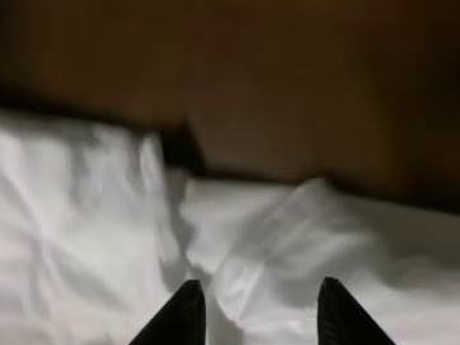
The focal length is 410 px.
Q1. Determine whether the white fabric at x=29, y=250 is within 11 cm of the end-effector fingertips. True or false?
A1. false

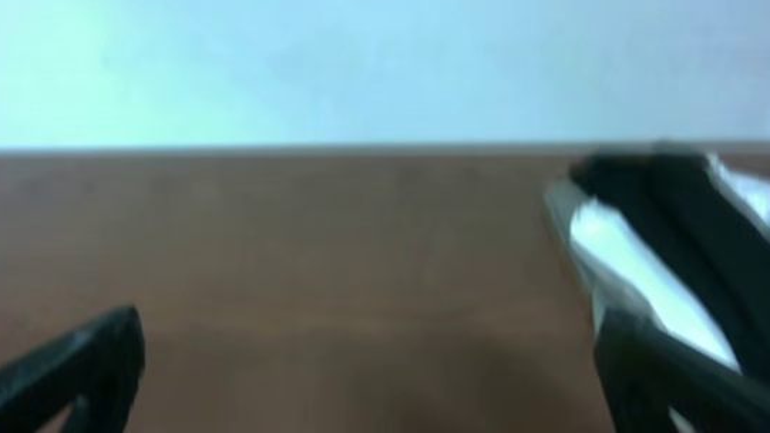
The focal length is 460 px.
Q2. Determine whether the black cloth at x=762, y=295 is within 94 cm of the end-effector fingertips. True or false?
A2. true

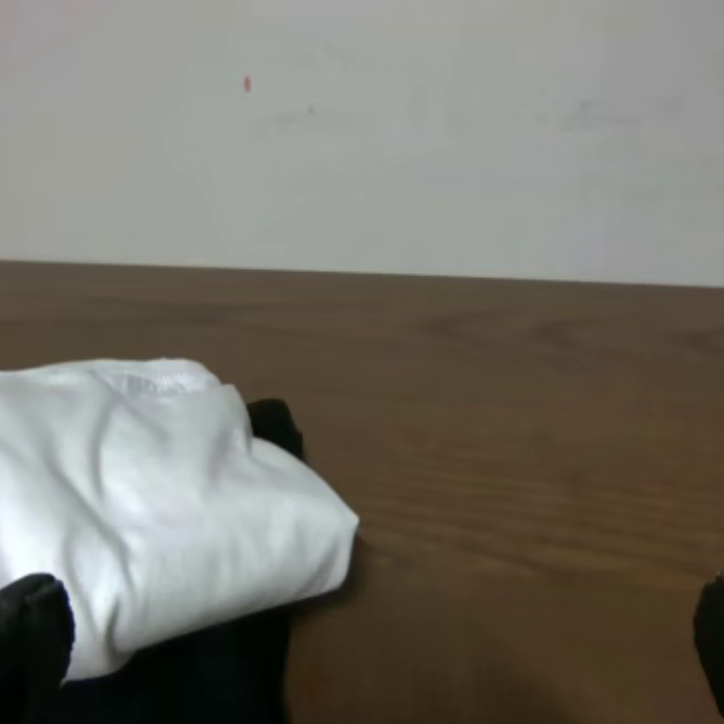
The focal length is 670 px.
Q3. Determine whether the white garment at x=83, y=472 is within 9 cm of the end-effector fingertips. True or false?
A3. false

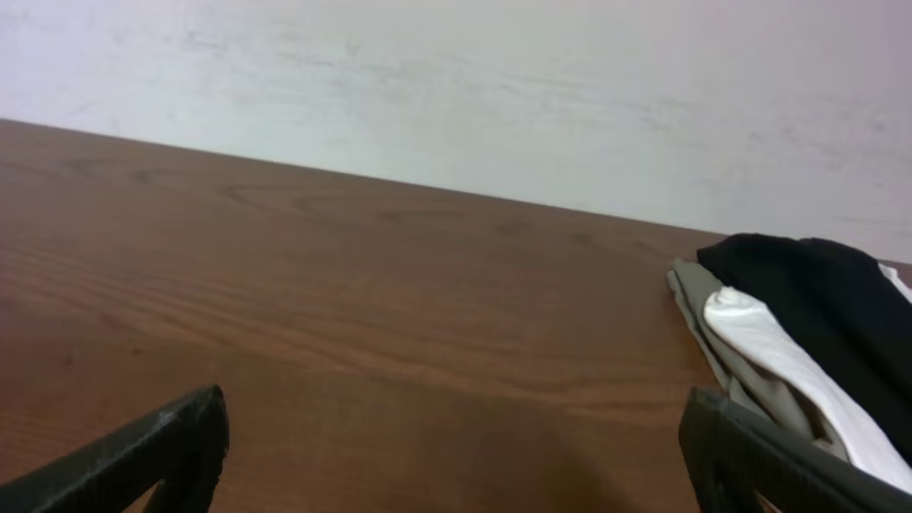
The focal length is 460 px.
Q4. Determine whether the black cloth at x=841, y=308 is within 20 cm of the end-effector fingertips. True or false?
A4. false

